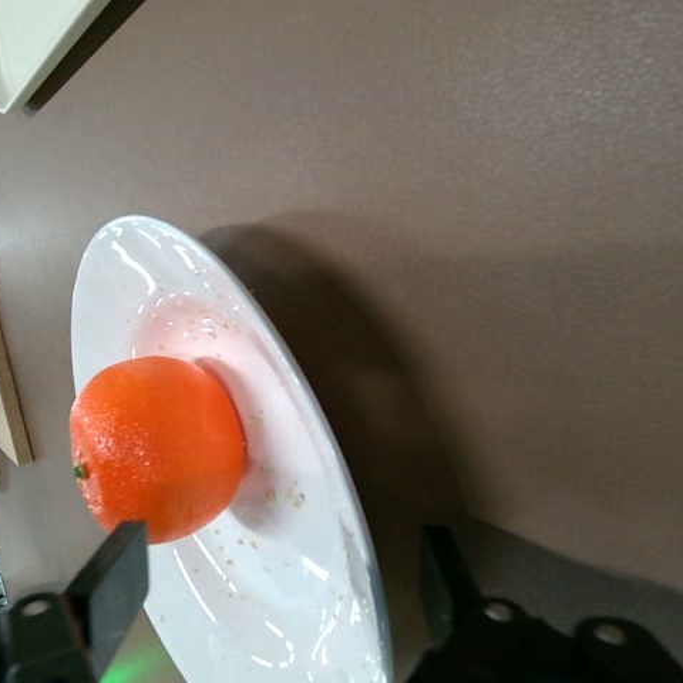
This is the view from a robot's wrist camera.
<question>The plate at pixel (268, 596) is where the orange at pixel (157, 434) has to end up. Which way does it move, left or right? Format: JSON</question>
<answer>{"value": "right"}</answer>
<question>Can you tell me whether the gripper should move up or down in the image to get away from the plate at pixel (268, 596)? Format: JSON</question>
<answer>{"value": "up"}</answer>
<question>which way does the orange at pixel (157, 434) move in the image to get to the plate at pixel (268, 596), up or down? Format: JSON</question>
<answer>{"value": "down"}</answer>
